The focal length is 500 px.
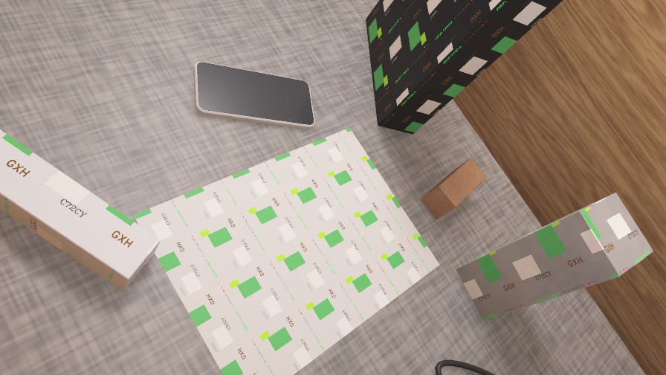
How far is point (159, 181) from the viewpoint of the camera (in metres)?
0.511

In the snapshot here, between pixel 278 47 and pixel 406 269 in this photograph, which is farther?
pixel 278 47

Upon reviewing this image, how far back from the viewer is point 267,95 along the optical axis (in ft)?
2.008

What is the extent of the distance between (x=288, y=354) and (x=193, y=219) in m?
0.163

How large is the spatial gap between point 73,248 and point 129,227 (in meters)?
0.046

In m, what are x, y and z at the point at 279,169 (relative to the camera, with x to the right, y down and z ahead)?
(-0.062, -0.021, 0.583)

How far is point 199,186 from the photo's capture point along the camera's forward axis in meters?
0.529

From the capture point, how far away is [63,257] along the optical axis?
0.441 meters

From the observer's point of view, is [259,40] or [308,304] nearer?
[308,304]

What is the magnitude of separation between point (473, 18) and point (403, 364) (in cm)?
37.8

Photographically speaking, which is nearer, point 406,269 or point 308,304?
point 308,304

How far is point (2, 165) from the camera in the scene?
415 mm

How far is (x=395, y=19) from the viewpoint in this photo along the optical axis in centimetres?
69.0

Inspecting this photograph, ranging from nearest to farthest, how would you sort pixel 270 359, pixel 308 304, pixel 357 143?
1. pixel 270 359
2. pixel 308 304
3. pixel 357 143

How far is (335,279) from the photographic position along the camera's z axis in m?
0.554

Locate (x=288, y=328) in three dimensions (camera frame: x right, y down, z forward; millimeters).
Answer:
(-45, 141, 505)

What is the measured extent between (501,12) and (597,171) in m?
0.491

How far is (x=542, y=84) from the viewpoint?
0.898 m

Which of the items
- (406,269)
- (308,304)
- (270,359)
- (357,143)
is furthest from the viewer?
(357,143)

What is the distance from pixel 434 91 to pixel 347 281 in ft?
0.844

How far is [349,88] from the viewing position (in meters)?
0.694

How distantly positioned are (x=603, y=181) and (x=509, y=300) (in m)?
0.423

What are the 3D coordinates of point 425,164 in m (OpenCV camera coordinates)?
(0.128, -0.031, 0.697)
